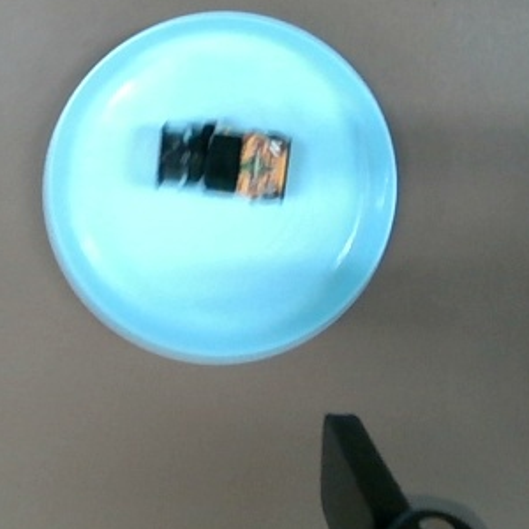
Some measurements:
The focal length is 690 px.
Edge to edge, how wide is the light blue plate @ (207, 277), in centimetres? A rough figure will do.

19 centimetres

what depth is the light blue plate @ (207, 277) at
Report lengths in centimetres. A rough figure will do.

It's about 38 centimetres away.

